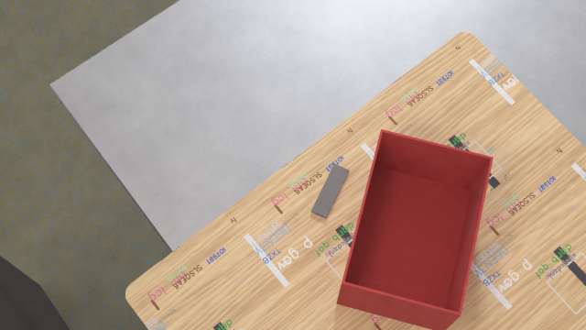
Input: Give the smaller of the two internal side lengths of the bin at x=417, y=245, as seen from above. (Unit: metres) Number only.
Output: 0.14
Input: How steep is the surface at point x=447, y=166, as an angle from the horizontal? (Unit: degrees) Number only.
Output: 90
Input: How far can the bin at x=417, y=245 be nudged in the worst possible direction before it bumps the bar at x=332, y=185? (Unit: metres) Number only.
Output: 0.03
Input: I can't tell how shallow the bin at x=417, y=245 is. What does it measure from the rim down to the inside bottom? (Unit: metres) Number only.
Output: 0.13
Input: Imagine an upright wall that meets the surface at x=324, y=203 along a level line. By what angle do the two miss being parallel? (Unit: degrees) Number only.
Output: 90
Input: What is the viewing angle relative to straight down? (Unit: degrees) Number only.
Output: 20
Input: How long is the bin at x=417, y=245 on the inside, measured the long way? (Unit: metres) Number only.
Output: 0.20
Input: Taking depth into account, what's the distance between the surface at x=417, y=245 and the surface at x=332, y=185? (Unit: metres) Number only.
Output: 0.14
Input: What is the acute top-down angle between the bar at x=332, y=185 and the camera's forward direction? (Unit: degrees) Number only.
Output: 25
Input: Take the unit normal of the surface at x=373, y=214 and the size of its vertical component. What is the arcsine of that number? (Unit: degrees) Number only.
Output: 90
